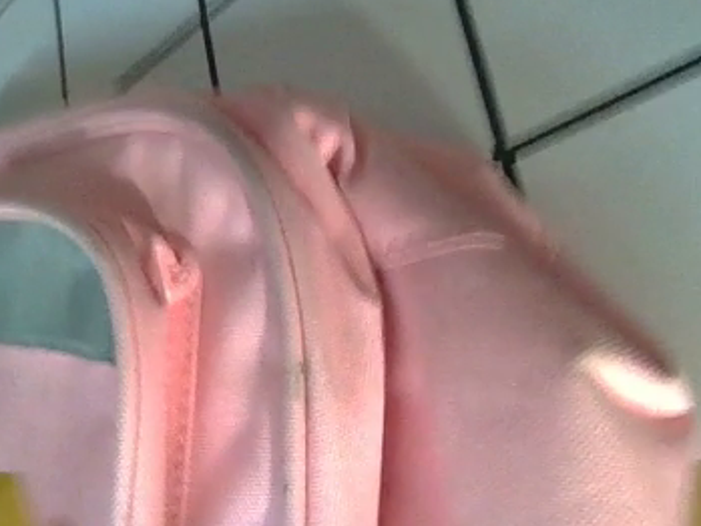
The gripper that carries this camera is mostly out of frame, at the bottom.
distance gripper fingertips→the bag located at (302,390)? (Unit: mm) 59 mm
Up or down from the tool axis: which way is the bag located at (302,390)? down
